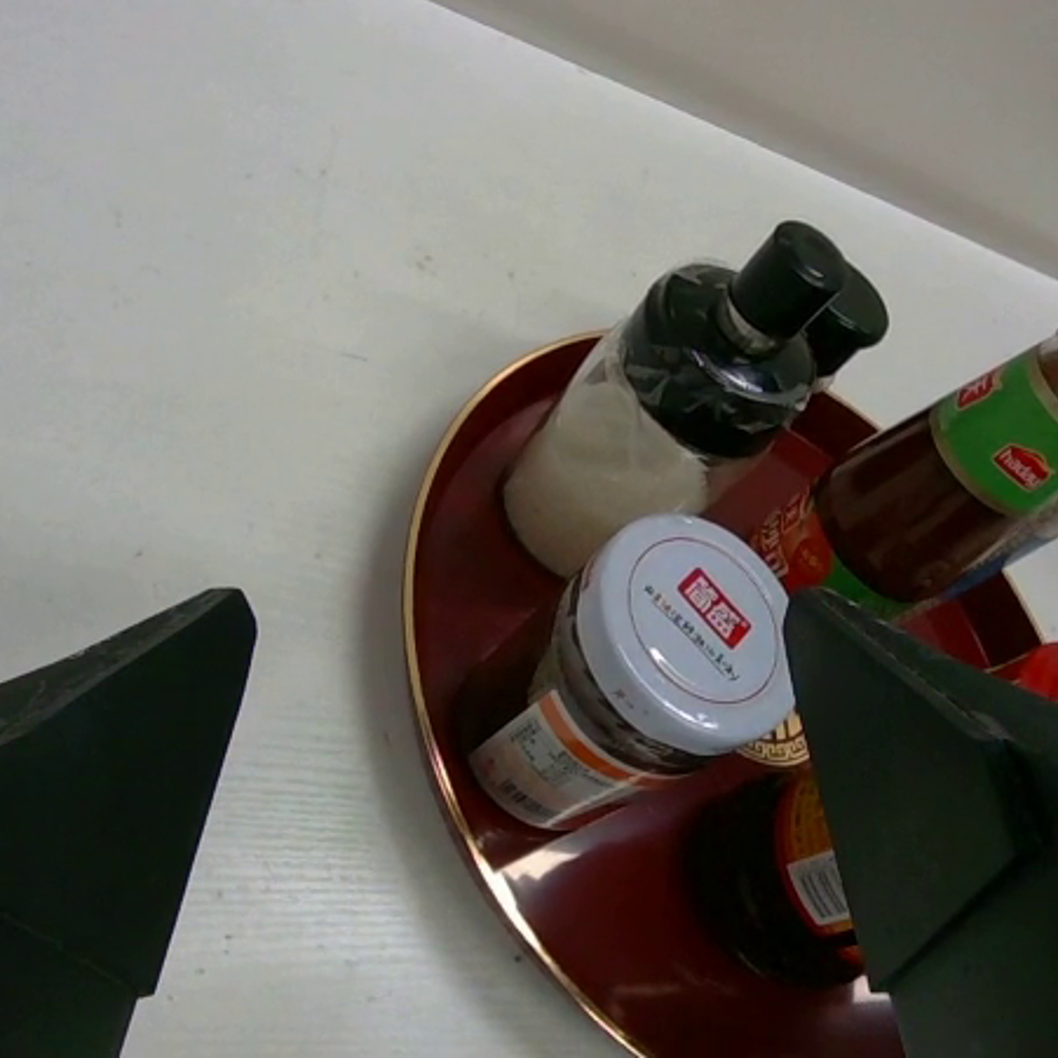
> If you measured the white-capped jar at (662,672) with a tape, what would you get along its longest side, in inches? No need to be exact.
close to 4in
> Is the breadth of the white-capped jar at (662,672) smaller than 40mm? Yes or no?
no
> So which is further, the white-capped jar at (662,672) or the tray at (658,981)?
Looks like the tray.
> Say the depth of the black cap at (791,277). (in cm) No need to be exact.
Close to 24cm.
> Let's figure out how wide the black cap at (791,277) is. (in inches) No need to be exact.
I'd estimate 1in.
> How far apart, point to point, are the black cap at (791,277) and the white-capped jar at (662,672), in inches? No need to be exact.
The distance is about 4in.
